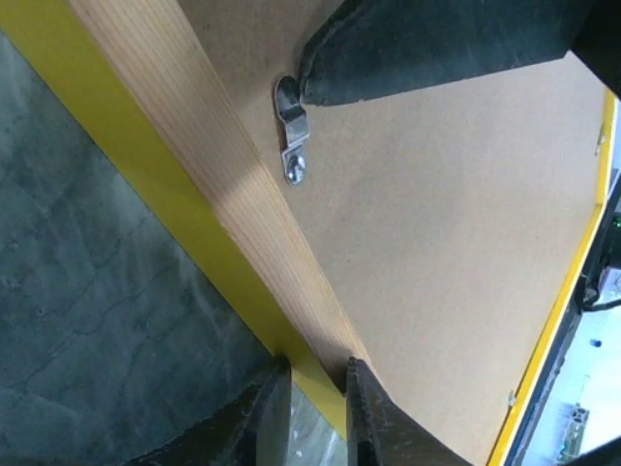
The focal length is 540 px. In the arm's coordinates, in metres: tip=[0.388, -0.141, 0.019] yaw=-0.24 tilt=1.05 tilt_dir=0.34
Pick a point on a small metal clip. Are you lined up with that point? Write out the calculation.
Small metal clip: at (286, 90)
Spot straight below the gripper: (316, 366)
Offset right in the picture ≈ -0.007 m
Offset up in the picture ≈ 0.070 m
Picture right, in the arm's axes = (cos(yaw), sin(yaw)) = (cos(-0.24), sin(-0.24)) = (0.971, -0.238)
Picture up, in the arm's axes = (-sin(yaw), cos(yaw)) = (0.238, 0.971)
Move = offset right × picture right + offset up × picture up = -0.007 × (0.971, -0.238) + 0.070 × (0.238, 0.971) = (0.010, 0.070) m
New position = tip + move = (0.388, -0.141) + (0.010, 0.070) = (0.398, -0.071) m
Distance to move = √(0.010² + 0.070²) = 0.071 m
Lined up (within 0.02 m)? 0.071 ≥ 0.02, so no
